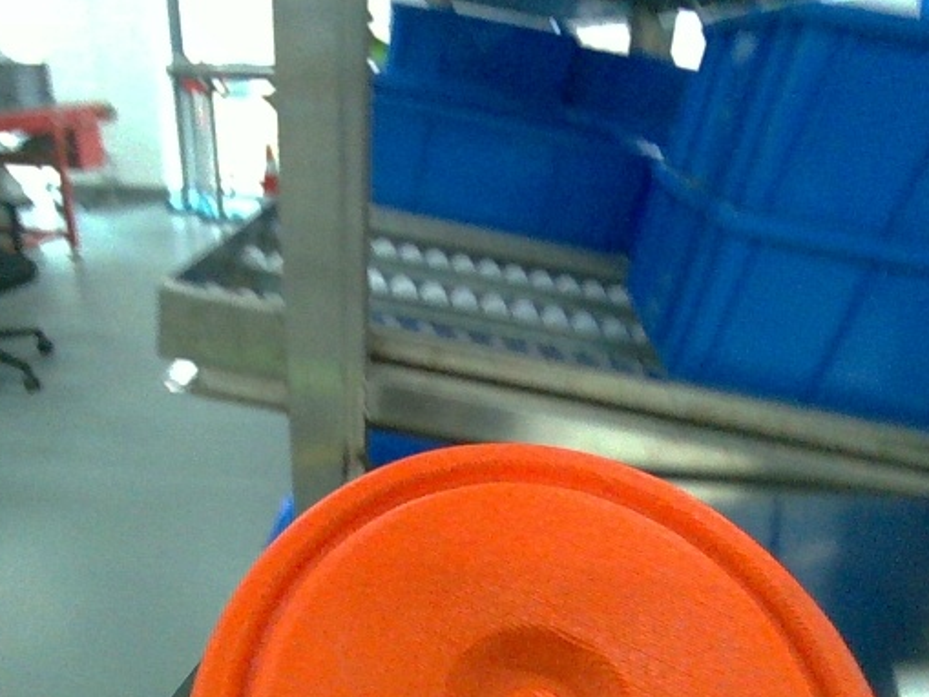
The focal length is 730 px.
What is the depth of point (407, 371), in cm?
64.6
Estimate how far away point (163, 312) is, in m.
0.645
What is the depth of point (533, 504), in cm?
7.0
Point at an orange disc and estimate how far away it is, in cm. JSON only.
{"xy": [546, 679], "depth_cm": 6.9}
